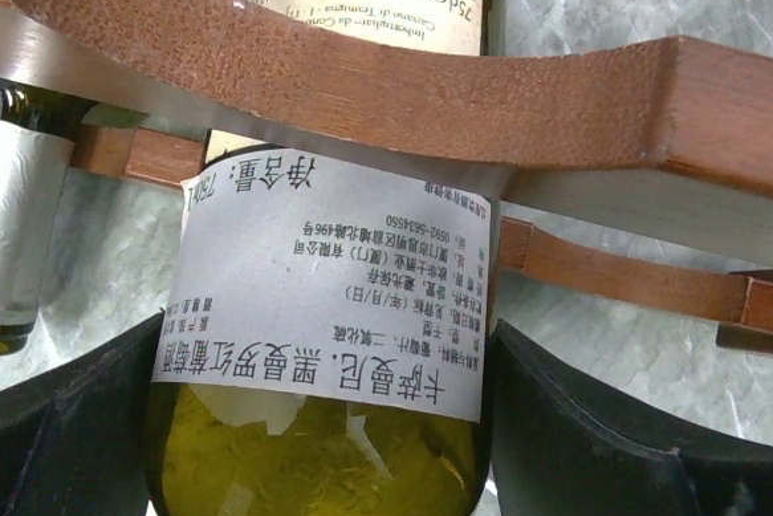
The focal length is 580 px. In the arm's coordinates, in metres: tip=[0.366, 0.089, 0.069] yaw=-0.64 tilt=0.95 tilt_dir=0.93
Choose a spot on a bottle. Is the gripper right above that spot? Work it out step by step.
Bottle: pixel (317, 419)
Spot straight below the gripper: (327, 326)
Offset right in the image ≈ 0.000 m
Offset up in the image ≈ -0.014 m
Image right, in the arm's axes = (cos(yaw), sin(yaw)) = (cos(-0.64), sin(-0.64)) = (0.802, -0.597)
Image up, in the arm's axes = (-sin(yaw), cos(yaw)) = (0.597, 0.802)
Move = offset right * image right + offset up * image up = 0.000 * (0.802, -0.597) + (-0.014) * (0.597, 0.802) = (-0.008, -0.011) m
Target = tip + move = (0.366, 0.089) + (-0.008, -0.011) = (0.358, 0.078) m
Distance to move = sqrt((-0.008)^2 + (-0.011)^2) = 0.014 m
Lined up (within 0.02 m)? 0.014 < 0.02, so yes
